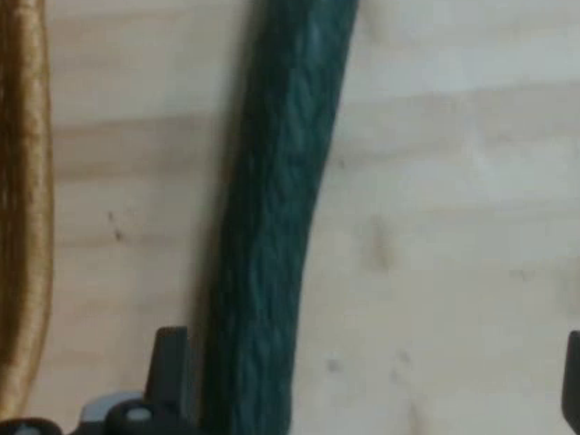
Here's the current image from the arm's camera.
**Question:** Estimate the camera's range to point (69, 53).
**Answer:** 35.1 cm

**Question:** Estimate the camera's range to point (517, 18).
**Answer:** 36.6 cm

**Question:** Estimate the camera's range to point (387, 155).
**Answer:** 34.9 cm

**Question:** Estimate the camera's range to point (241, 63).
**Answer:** 35.5 cm

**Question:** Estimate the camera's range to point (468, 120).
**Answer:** 35.5 cm

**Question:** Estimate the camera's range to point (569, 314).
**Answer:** 33.9 cm

